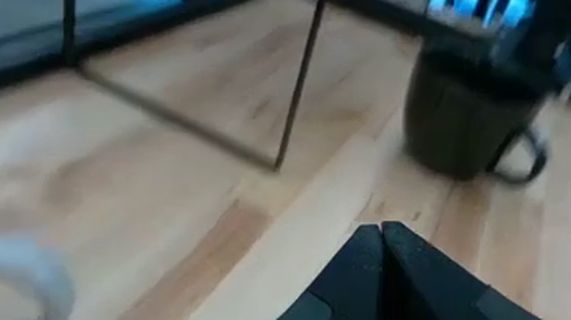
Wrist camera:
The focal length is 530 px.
The left/right gap between the gripper fingers and the handle at 513,179 measures 148 mm right.
In camera coordinates, the black mug at 474,99 has a depth of 391 mm.
I need to move sideways to line up with the black mug at 474,99, and the move is 97 mm right.
In the pointing direction, the distance still to close between the jaws and the handle at 513,179 is 325 mm.
